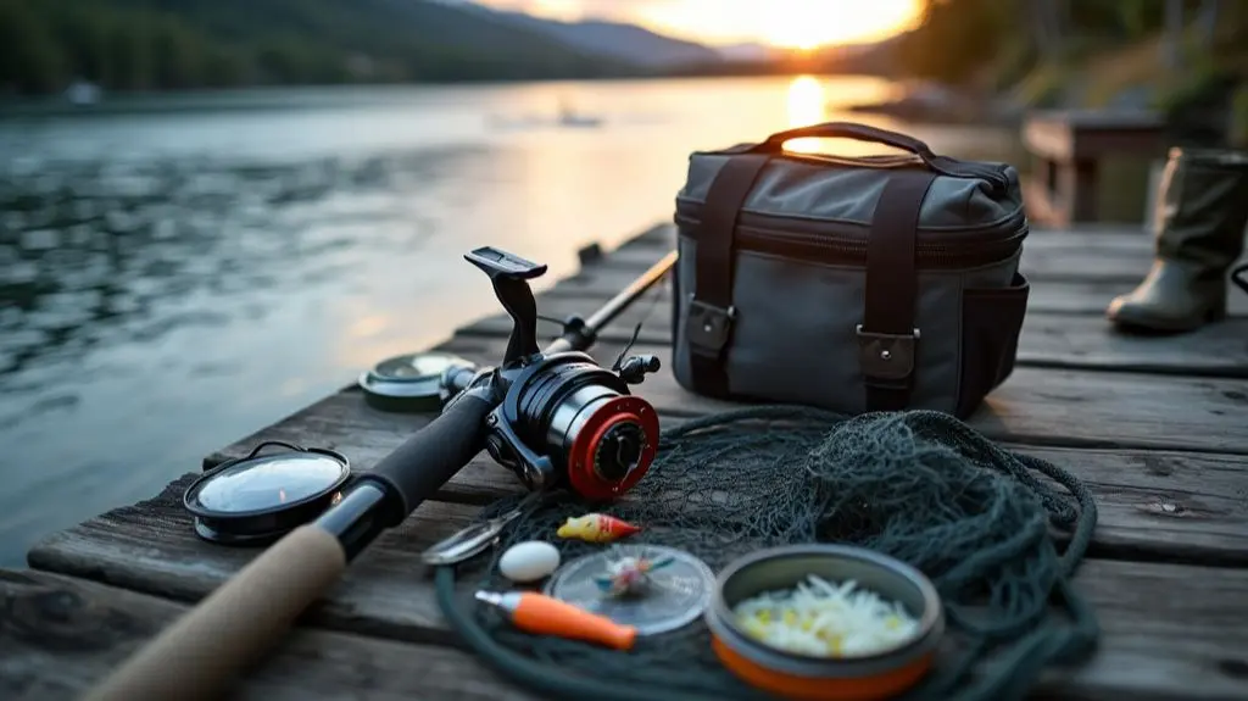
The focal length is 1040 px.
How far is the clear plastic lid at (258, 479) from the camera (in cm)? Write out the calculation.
Opposite edges: (185, 496), (349, 473)
True span ≈ 8.4 cm
Span in the image = √((349 - 185)² + (496 - 473)²) = 166 px
Depth = focal length · true span / span in the image = 1040 · 8.4 / 166 = 52.6 cm
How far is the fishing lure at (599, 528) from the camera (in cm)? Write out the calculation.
Opposite edges: (557, 529), (642, 529)
True span ≈ 4.1 cm
Span in the image = 642 - 557 = 85 px
Depth = focal length · true span / span in the image = 1040 · 4.1 / 85 = 50.2 cm
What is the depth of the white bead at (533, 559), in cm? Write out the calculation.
Opposite edges: (499, 569), (560, 554)
True span ≈ 2.8 cm
Span in the image = √((560 - 499)² + (569 - 554)²) = 63 px
Depth = focal length · true span / span in the image = 1040 · 2.8 / 63 = 46.2 cm
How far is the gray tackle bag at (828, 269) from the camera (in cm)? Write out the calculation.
Opposite edges: (673, 283), (1028, 283)
True span ≈ 22.9 cm
Span in the image = 1028 - 673 = 355 px
Depth = focal length · true span / span in the image = 1040 · 22.9 / 355 = 67.1 cm
